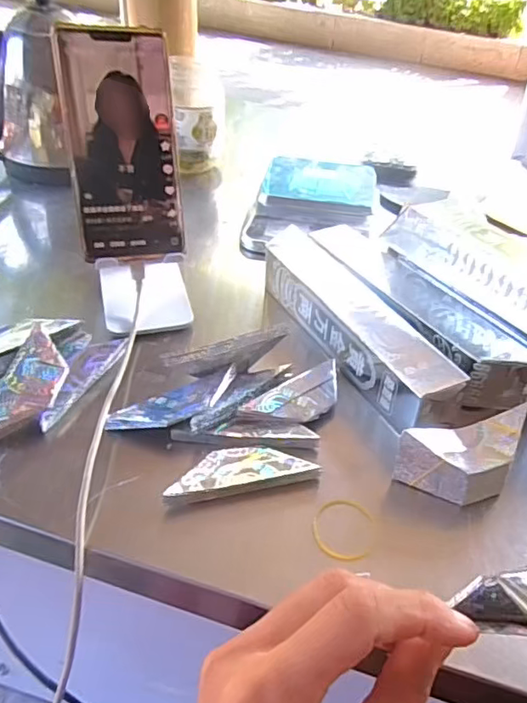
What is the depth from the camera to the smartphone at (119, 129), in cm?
39.3
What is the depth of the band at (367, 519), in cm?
30.5
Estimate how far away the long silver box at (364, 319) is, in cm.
41.5
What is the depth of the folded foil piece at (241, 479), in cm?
32.3
